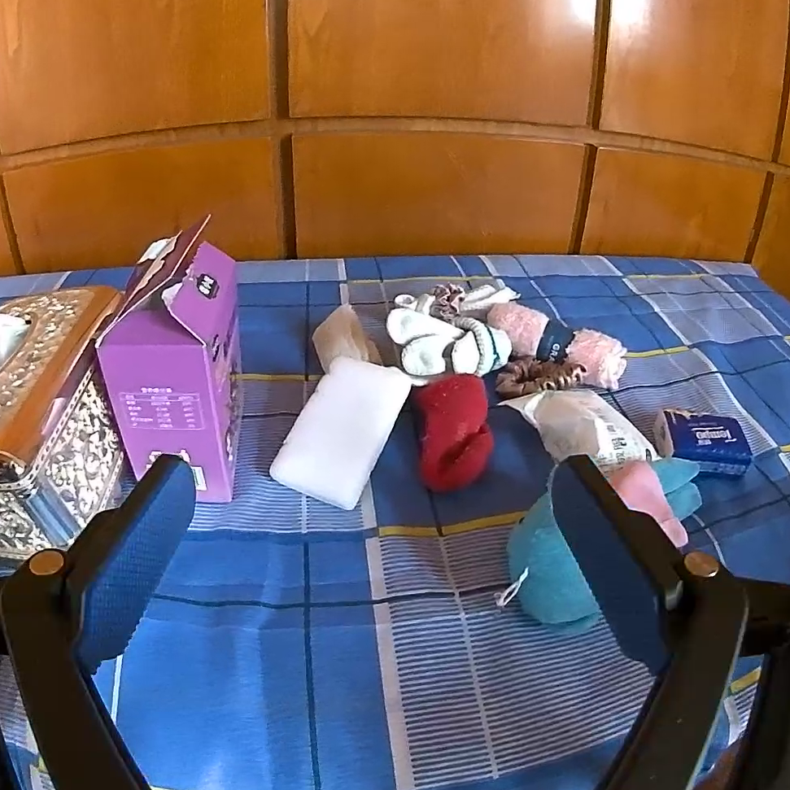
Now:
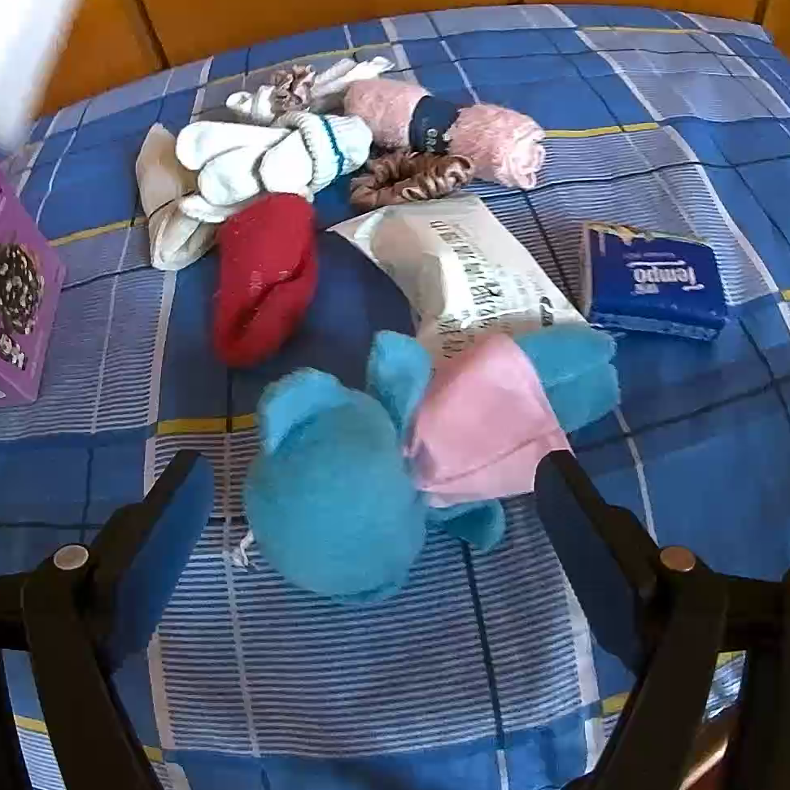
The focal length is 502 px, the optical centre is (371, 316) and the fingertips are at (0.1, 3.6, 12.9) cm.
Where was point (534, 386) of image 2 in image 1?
[660, 492]
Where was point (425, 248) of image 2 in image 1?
[583, 415]
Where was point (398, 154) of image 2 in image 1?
[528, 360]
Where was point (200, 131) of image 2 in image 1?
[404, 316]
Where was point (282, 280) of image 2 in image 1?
[476, 432]
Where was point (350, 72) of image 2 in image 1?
[492, 296]
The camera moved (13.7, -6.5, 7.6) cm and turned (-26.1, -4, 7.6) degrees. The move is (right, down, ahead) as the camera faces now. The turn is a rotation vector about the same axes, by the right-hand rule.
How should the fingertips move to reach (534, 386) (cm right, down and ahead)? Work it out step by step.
In image 1: (660, 492)
Lens distortion: too large to triangulate
Estimated depth: about 18.0 cm
Right of the camera: about 6.1 cm
Down from the camera: about 2.6 cm
Offset = (right, down, depth) - fingertips = (6.1, 2.6, 18.0) - (0.1, 3.6, 12.9) = (6.0, -1.0, 5.1) cm
Between the fingers? no
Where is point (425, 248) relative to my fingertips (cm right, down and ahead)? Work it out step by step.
In image 1: (583, 415)
Lens distortion: too large to triangulate
Estimated depth: about 21.6 cm
Right of the camera = (x - centre x) * depth / focal length = (425 - 371) * 21.6 / 502 = 2.3 cm
Down from the camera = (y - centre y) * depth / focal length = (248 - 316) * 21.6 / 502 = -2.9 cm
Offset = (right, down, depth) - fingertips = (2.3, -2.9, 21.6) - (0.1, 3.6, 12.9) = (2.2, -6.5, 8.7) cm
Between the fingers? no
